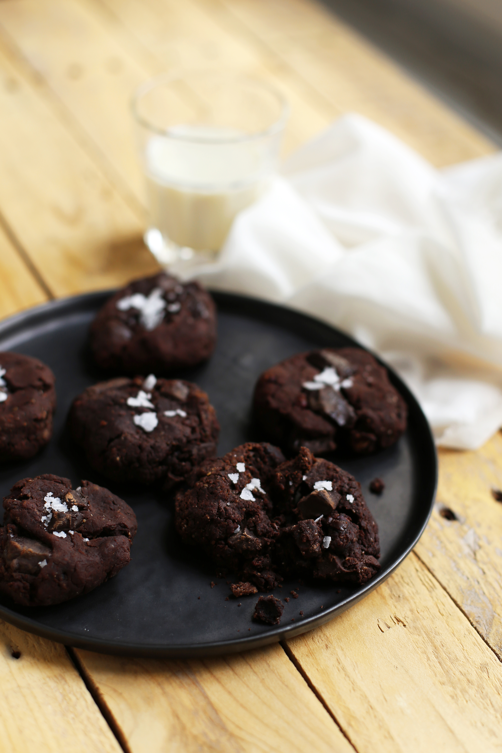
Can you estimate how long the clear glass at pixel (203, 156) is in cm? Answer: 10.9
Does the chocolate cookie at pixel (279, 518) fit in 3.7 centimeters of space side to side? Reply YES or NO. Answer: NO
Which of the chocolate chunk at pixel (332, 406) and the clear glass at pixel (203, 156) is the camera farther from? Answer: clear glass
To pick up the clear glass at pixel (203, 156), how wide is it across in cm? Answer: 7.7
